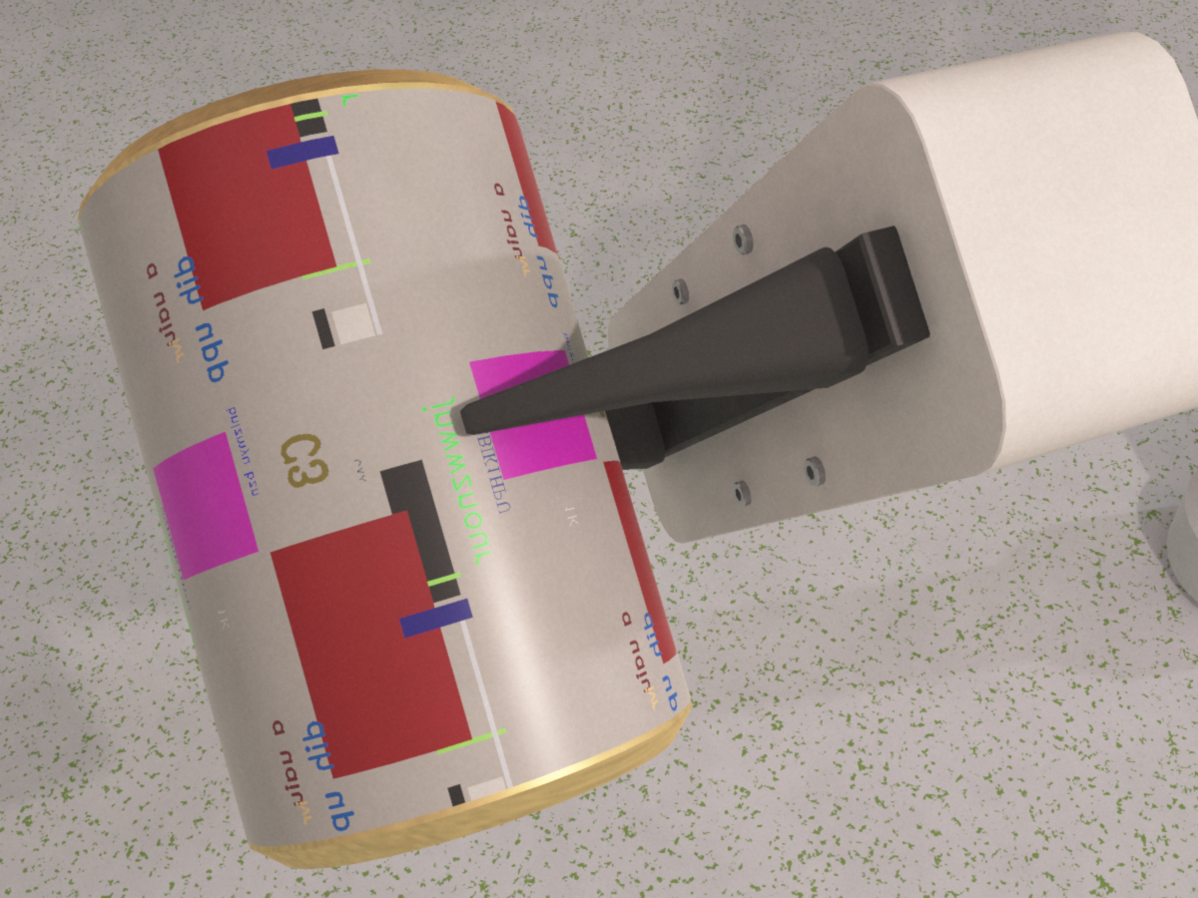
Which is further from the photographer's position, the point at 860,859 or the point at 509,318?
the point at 860,859

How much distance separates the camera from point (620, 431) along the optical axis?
0.265m

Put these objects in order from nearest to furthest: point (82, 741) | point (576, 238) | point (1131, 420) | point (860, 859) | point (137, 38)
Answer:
point (1131, 420)
point (860, 859)
point (82, 741)
point (576, 238)
point (137, 38)

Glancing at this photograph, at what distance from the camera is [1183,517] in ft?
1.665

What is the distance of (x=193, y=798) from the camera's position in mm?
479

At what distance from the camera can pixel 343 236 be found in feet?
0.594

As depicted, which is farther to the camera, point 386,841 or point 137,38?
point 137,38

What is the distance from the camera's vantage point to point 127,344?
19.4 centimetres

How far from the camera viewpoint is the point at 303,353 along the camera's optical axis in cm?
17.9

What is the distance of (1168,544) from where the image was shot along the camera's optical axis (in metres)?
0.526

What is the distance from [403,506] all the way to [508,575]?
0.017m

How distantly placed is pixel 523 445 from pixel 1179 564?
409mm

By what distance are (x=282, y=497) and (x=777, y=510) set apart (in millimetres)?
95

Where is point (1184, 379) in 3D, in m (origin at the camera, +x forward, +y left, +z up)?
(0.171, -0.077, 0.009)

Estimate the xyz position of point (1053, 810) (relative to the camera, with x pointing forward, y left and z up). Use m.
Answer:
(0.457, -0.160, -0.128)

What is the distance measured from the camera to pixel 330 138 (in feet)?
0.599

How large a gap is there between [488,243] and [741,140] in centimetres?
58.6

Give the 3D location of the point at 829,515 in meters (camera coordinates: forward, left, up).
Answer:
(0.554, -0.099, -0.028)

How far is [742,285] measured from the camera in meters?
0.225

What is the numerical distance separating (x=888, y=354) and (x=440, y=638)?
0.241 ft

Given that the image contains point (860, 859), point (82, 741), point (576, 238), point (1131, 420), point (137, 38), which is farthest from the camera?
point (137, 38)

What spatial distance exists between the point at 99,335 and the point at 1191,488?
20.42 inches

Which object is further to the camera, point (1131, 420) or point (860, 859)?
point (860, 859)
